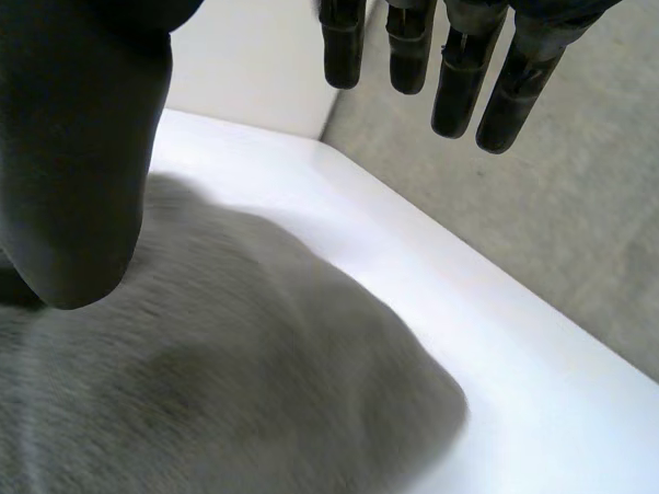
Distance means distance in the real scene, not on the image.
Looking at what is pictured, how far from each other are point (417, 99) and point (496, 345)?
0.464m

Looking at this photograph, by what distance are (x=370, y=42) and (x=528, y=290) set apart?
21.26 inches

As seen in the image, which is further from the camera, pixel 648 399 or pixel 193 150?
pixel 193 150

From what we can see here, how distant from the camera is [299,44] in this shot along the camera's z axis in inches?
29.72

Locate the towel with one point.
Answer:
(198,399)

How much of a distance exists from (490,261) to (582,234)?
128mm

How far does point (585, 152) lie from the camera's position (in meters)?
0.549

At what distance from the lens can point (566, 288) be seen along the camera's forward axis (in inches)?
22.33

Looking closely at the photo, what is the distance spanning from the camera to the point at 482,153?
653 mm

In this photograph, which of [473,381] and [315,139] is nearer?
[473,381]

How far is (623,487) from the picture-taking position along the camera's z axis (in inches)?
12.98

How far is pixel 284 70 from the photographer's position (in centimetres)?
76.8

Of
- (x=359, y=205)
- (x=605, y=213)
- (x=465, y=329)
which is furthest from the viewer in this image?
(x=359, y=205)

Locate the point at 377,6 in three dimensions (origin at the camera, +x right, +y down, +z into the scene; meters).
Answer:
(0.090, -0.456, 0.807)

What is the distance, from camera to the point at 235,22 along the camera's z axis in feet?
2.200

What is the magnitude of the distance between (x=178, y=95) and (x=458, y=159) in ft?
1.505

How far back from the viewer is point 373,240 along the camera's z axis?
1.784 ft

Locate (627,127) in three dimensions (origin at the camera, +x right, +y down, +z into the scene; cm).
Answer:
(35.7, -14.3, 51.4)
